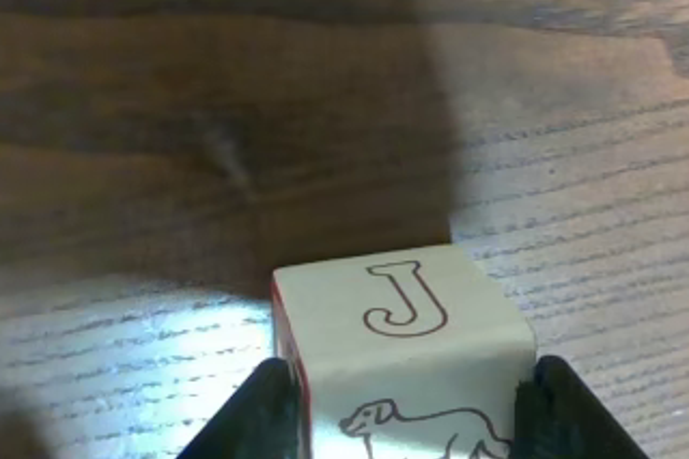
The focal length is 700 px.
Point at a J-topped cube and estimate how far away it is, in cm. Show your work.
Location: (399, 330)
Edges: (300, 393), (513, 393)
Size in pixels = 513 - 300 = 213 px
Real size ≈ 2.6 cm
Depth = focal length × real size / size in pixels = 700 × 2.6 / 213 = 8.5 cm
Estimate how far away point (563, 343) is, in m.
0.128
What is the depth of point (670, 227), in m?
0.127
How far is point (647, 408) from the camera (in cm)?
14.0
